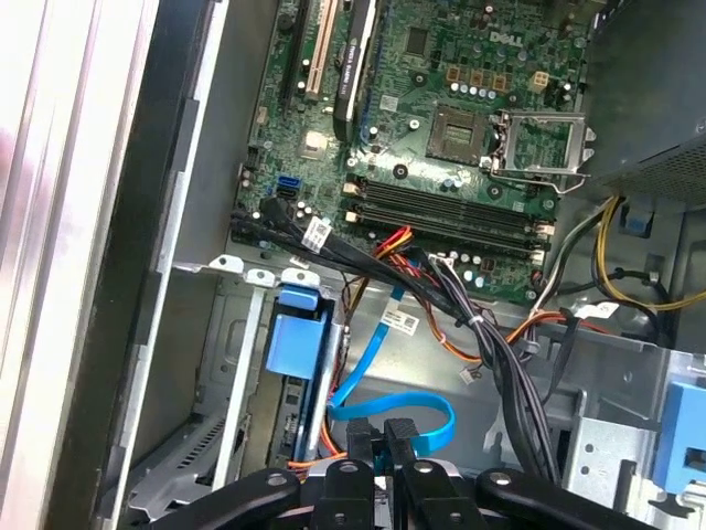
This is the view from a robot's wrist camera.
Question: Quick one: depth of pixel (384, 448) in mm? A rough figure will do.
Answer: 146 mm.

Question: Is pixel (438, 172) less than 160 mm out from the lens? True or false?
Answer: False.

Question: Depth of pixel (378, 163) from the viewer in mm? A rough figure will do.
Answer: 342 mm.

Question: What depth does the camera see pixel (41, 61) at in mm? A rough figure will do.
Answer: 360 mm.

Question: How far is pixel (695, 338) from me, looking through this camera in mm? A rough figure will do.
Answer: 315 mm.

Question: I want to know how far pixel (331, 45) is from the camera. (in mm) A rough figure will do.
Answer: 338 mm.

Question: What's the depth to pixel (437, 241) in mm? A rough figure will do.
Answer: 332 mm.

